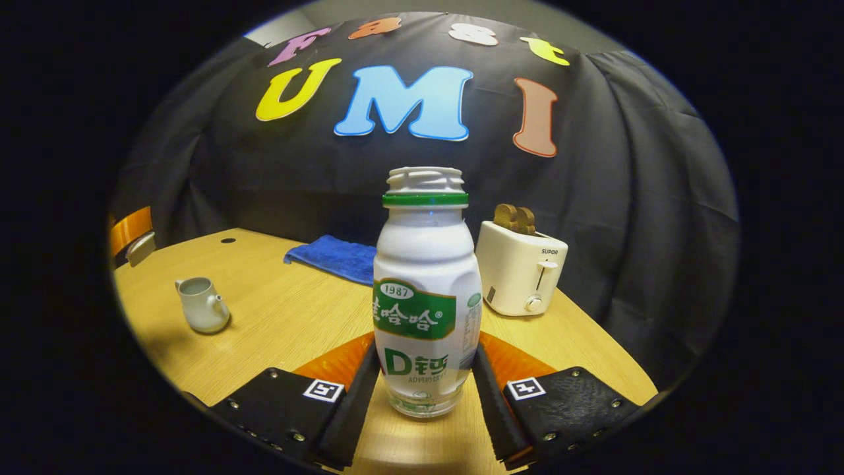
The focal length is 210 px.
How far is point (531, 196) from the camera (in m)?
0.51
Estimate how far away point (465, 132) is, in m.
0.46
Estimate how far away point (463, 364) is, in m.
0.10
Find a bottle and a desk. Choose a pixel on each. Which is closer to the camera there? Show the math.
Bottle: at (425, 290), depth ~ 8.1 cm
Desk: at (291, 316), depth ~ 25.1 cm
Compare the depths: 8.1 < 25.1
Closer to the camera: bottle
